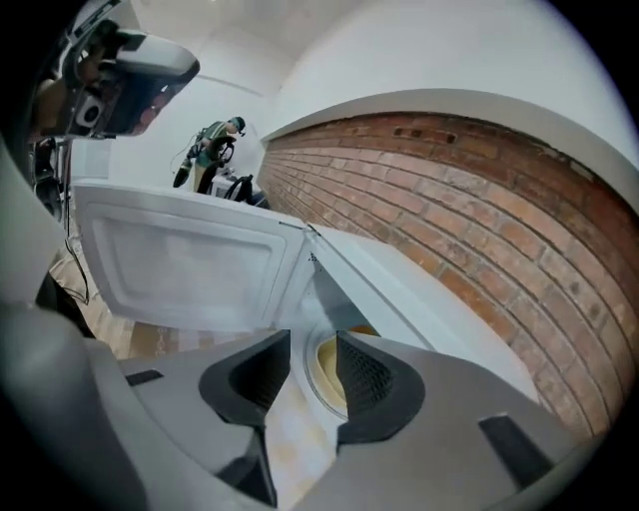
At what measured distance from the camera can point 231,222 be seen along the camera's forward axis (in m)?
0.161

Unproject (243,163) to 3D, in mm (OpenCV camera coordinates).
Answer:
(-1162, -1439, 2033)

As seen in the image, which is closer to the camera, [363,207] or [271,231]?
[271,231]

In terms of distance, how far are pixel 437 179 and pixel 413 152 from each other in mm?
131

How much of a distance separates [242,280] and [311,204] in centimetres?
70.4

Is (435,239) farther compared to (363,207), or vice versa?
(363,207)

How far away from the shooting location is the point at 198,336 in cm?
22.3

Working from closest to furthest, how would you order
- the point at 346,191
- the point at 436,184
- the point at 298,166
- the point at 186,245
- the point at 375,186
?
the point at 186,245 → the point at 436,184 → the point at 375,186 → the point at 346,191 → the point at 298,166

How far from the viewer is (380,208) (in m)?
0.474

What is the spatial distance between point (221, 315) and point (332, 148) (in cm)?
88.2

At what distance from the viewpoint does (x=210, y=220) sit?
0.489ft

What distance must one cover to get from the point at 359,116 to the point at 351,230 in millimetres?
582

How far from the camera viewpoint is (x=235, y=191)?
1221mm

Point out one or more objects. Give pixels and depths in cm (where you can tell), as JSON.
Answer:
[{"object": "container", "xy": [326, 375]}, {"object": "door", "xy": [180, 264], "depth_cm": 16.3}]

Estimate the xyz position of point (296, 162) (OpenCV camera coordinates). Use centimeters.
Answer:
(-16.4, -73.0, 108.2)

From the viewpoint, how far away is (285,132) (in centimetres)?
119.7

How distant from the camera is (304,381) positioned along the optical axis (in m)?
0.229

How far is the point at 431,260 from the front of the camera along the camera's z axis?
0.337m
